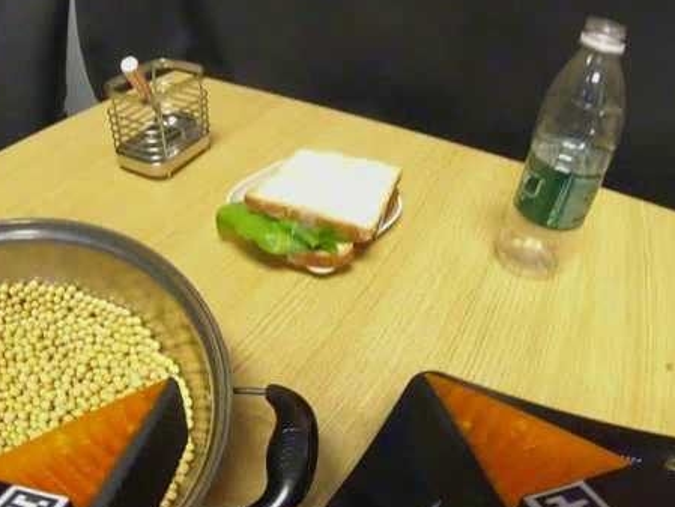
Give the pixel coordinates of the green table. no green table visible
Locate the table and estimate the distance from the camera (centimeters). 474,288, 37.7 centimetres
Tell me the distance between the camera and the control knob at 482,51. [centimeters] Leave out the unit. can't see any control knob
